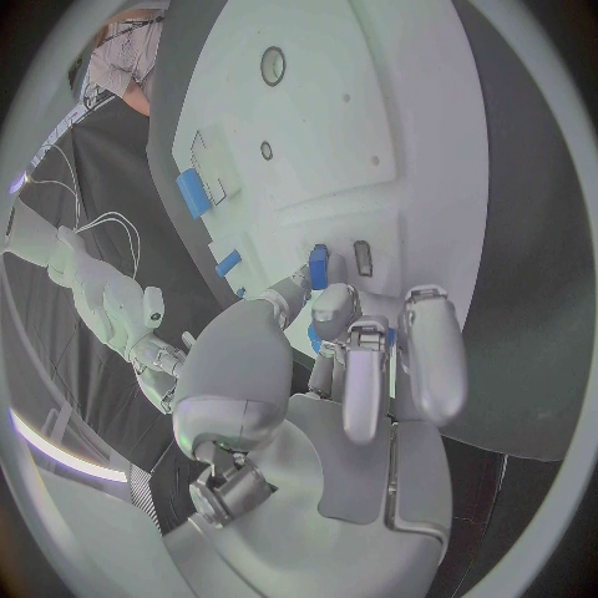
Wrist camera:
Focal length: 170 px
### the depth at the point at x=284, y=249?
0.169m

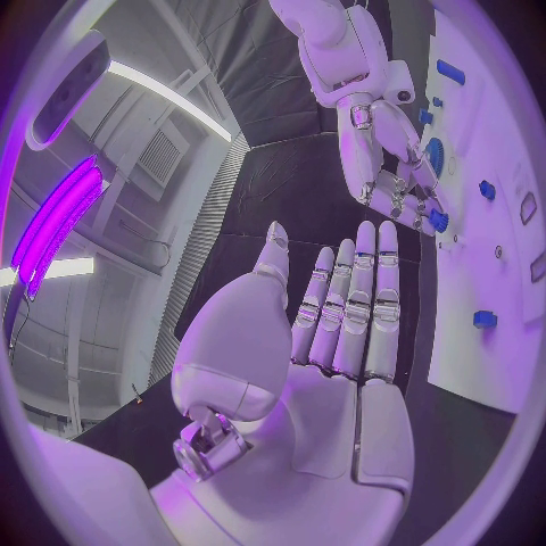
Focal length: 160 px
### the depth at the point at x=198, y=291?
1.020m

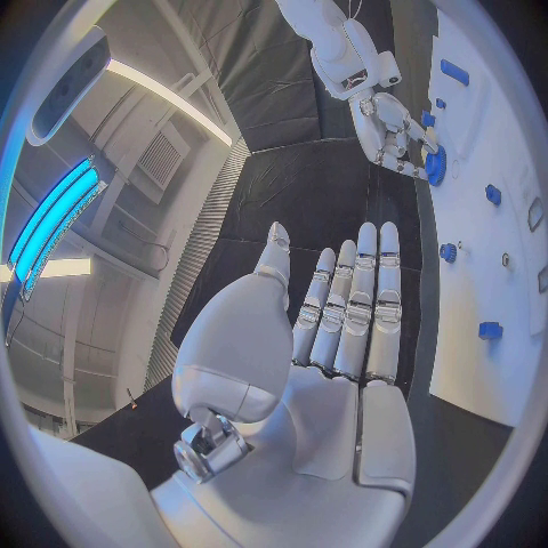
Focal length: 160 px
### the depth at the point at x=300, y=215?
0.855m

